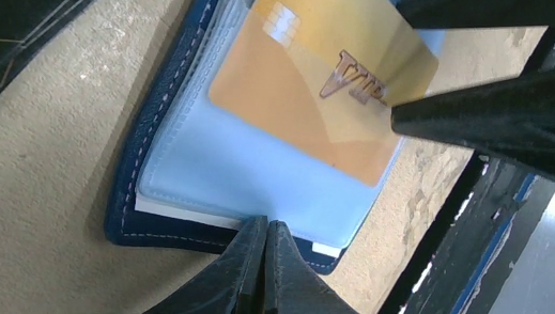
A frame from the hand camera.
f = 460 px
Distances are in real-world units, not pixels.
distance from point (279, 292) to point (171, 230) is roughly 54 mm
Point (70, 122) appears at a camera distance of 107 mm.
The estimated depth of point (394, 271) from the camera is 230 mm.
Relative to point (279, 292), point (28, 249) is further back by 25 mm.
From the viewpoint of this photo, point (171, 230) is 130 mm away.
